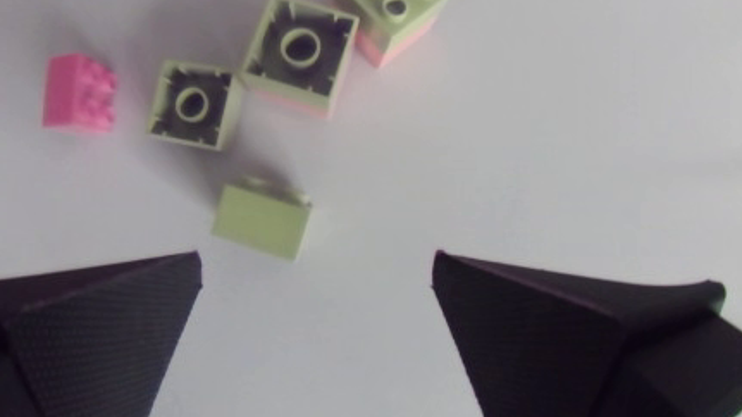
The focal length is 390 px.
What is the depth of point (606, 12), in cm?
16.7
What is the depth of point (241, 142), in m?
0.166
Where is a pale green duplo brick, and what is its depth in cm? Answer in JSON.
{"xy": [262, 216], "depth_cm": 13.3}
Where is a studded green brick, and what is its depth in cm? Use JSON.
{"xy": [197, 100], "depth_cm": 14.9}
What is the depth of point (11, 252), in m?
0.164
